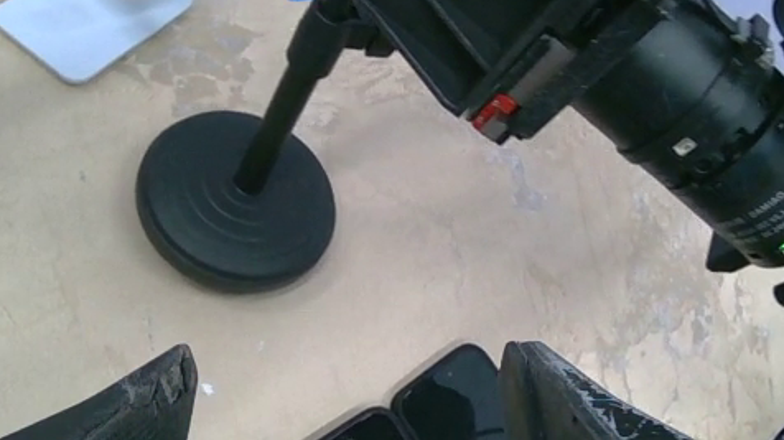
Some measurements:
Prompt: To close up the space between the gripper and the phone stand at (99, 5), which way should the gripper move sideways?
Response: Left.

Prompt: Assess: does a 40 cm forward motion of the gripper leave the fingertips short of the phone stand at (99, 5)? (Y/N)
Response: N.

